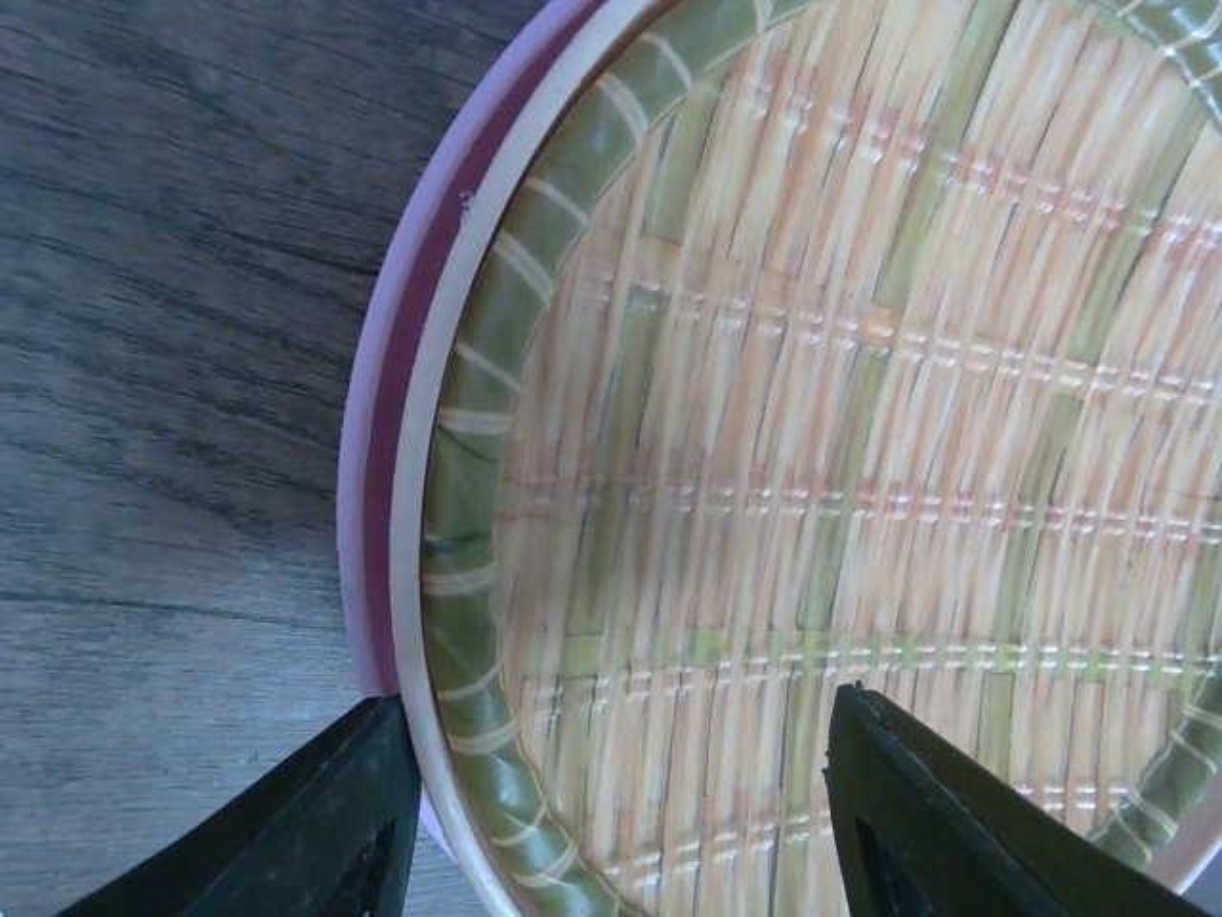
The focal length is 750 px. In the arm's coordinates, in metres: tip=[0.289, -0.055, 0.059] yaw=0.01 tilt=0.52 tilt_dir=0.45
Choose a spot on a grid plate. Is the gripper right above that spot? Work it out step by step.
Grid plate: pixel (821, 421)
Going straight down, the gripper lands at: (552, 661)
Gap right in the image ~ 0.053 m
Gap up in the image ~ 0.032 m
Image right, in the arm's axes = (cos(yaw), sin(yaw)) = (cos(0.01), sin(0.01)) = (1.000, 0.010)
Image up, in the arm's axes = (-sin(yaw), cos(yaw)) = (-0.010, 1.000)
Move = gap right * image right + gap up * image up = 0.053 * (1.000, 0.010) + 0.032 * (-0.010, 1.000) = (0.053, 0.033) m
Goal = tip + move = (0.289, -0.055) + (0.053, 0.033) = (0.342, -0.022) m
Distance to move = sqrt(0.053**2 + 0.033**2) = 0.062 m
Lined up (within 0.02 m)? 0.062 >= 0.02, so no
